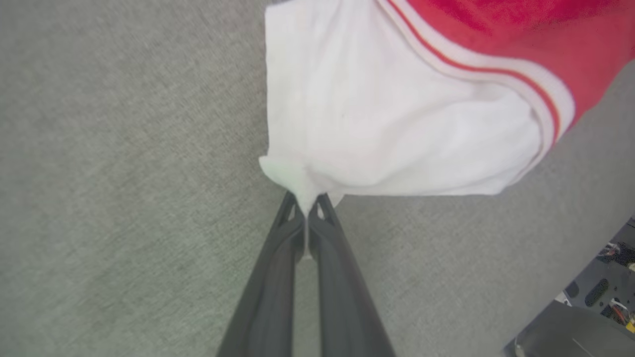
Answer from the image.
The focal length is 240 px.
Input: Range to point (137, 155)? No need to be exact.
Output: 11 cm
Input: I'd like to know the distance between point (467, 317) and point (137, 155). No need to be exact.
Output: 19 cm
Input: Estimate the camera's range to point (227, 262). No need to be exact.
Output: 11 cm
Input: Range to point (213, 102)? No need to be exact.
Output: 11 cm
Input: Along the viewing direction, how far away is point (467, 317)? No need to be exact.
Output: 13 cm
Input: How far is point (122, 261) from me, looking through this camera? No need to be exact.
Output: 11 cm
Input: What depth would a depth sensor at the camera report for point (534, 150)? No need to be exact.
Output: 12 cm
